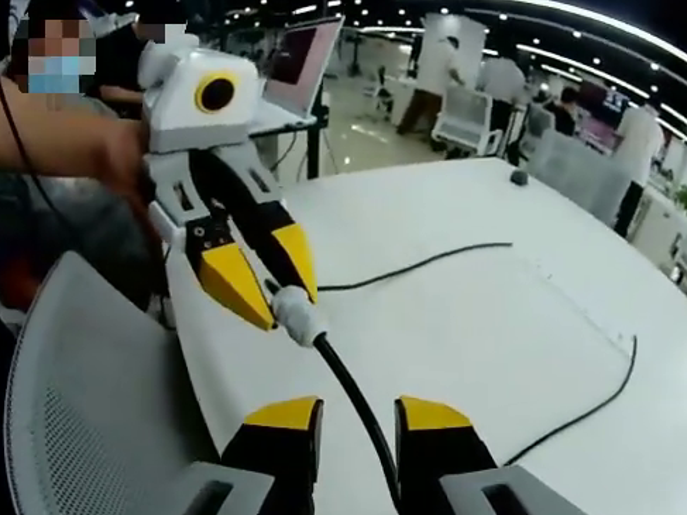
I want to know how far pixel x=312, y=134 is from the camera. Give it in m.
0.76 metres

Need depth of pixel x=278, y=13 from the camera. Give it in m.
4.01 metres

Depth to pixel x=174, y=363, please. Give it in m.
0.31 metres

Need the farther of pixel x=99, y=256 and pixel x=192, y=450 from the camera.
Pixel x=99, y=256

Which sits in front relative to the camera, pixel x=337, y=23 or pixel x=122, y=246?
Pixel x=337, y=23

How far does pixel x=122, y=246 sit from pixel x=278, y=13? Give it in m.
5.66 metres

